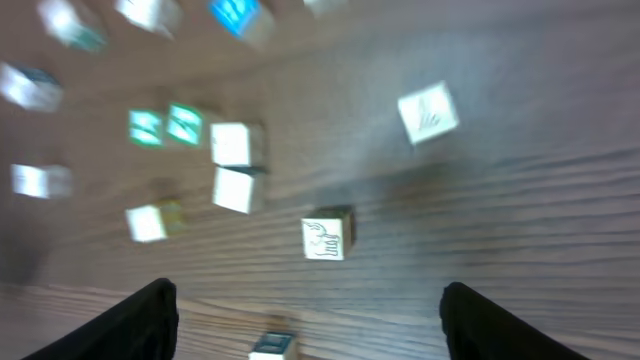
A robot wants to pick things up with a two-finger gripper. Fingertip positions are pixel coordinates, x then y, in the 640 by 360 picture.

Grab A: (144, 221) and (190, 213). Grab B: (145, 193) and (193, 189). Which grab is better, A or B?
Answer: A

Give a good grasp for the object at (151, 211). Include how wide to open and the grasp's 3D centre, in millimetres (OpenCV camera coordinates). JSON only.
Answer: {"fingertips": [[157, 253], [178, 179]], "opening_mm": 81, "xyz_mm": [-146, 38, 314]}

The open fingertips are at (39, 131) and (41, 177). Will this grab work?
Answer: No

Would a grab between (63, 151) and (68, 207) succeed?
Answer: Yes

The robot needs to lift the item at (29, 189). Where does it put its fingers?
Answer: [[54, 156], [57, 201]]

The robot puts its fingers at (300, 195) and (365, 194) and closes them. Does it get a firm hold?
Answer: No

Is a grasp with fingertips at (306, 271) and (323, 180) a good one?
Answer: Yes

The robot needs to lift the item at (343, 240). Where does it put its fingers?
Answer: [[301, 229], [365, 231]]

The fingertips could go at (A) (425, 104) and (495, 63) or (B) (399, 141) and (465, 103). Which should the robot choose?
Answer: B

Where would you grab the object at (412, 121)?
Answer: [[392, 130], [466, 102]]

